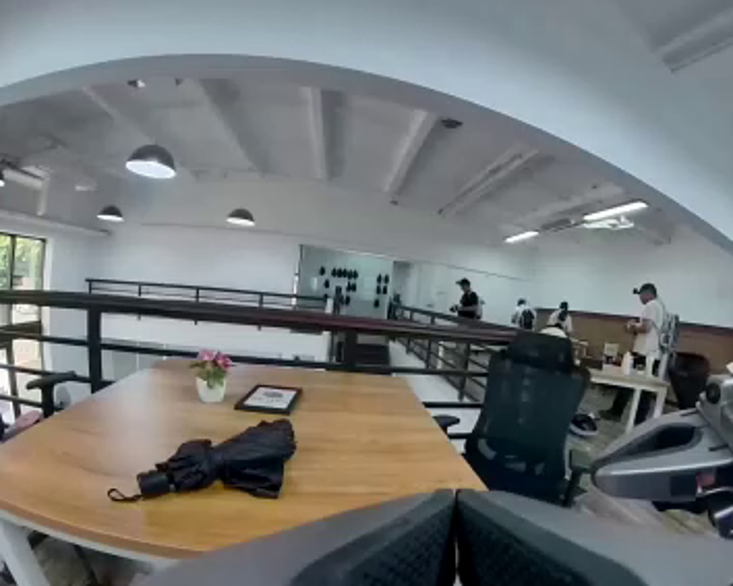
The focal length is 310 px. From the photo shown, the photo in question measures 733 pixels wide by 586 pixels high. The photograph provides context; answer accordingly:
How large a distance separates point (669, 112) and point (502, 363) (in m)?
2.47

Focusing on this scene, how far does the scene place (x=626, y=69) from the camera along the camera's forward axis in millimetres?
1551

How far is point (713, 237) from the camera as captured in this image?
1730mm

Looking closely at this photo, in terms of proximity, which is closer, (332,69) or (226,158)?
(332,69)

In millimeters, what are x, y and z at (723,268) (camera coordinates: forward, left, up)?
(2457, -4578, 544)

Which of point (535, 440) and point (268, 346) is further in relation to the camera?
point (268, 346)

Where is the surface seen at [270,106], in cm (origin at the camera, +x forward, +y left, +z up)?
(412.7, 138.6, 252.5)

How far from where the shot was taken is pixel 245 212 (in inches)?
222.33

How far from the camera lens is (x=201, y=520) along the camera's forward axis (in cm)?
38.1

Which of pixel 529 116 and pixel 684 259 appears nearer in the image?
pixel 529 116

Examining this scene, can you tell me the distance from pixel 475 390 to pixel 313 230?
3.97 meters

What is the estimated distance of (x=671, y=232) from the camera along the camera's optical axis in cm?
334.6

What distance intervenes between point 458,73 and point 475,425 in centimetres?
181.2

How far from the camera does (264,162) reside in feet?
18.15

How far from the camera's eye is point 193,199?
5687 millimetres

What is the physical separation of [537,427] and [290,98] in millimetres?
4520

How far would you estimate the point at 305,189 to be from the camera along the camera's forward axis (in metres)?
5.75

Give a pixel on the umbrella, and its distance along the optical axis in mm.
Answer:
(214, 464), 472 mm
